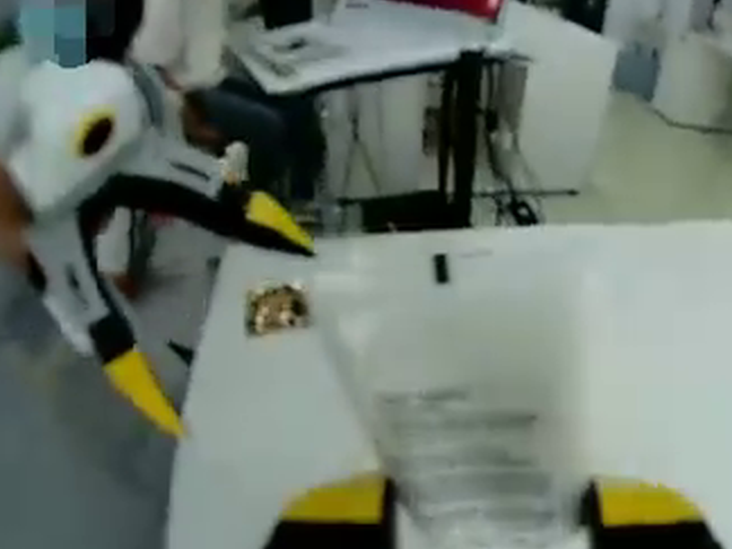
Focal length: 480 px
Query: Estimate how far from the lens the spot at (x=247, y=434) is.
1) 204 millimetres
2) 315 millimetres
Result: 2) 315 millimetres
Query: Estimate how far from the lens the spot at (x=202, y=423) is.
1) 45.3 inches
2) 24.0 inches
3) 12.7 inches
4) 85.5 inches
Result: 3) 12.7 inches
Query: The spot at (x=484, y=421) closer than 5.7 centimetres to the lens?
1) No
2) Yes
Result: 1) No
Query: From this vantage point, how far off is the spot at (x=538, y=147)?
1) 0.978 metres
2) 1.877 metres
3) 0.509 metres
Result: 2) 1.877 metres
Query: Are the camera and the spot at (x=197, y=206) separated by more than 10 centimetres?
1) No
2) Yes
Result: 2) Yes
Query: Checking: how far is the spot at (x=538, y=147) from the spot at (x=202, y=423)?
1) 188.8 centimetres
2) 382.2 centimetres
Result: 1) 188.8 centimetres
